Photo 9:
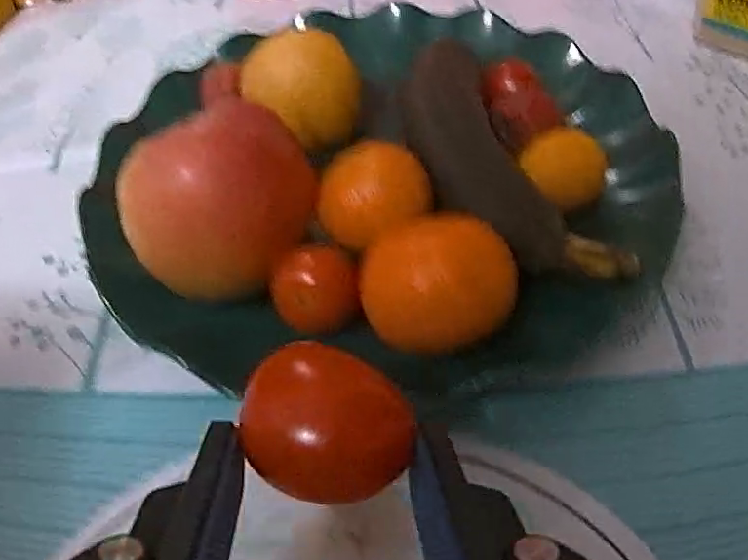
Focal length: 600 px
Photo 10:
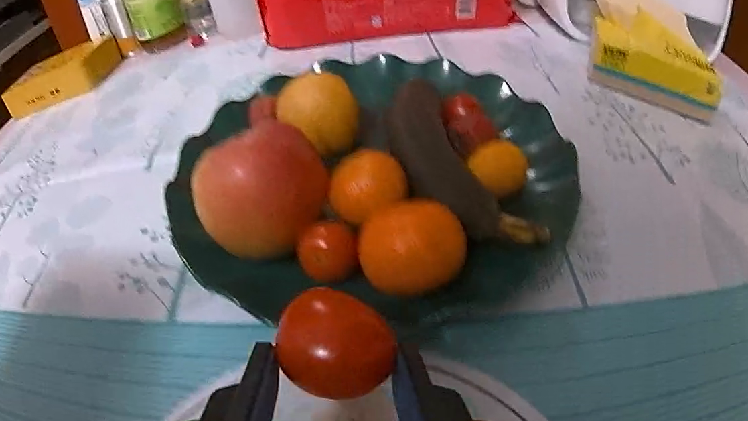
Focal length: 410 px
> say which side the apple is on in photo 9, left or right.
left
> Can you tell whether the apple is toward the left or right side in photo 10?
left
